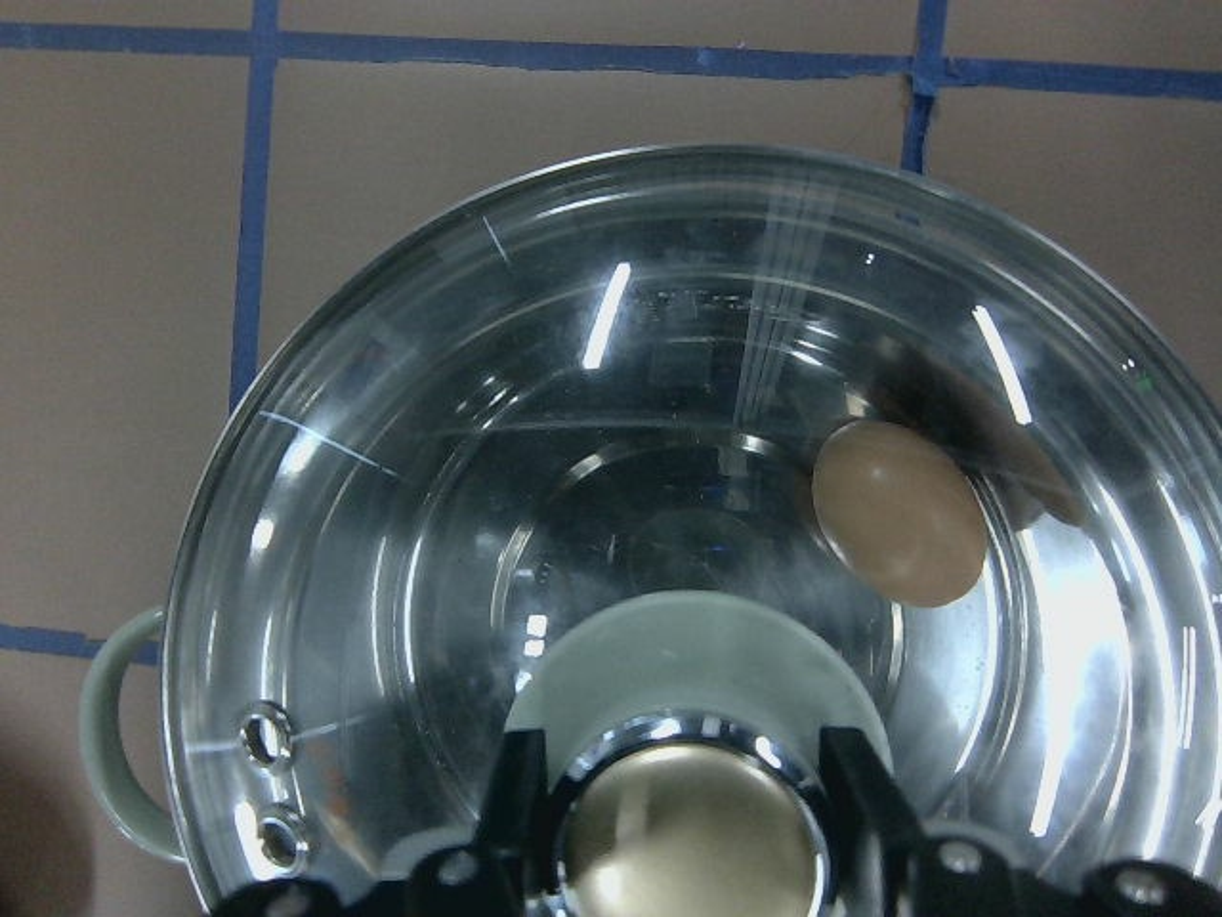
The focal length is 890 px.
> check: width of the tan egg at (898, 507) < 0.034 m? Format: JSON
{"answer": false}
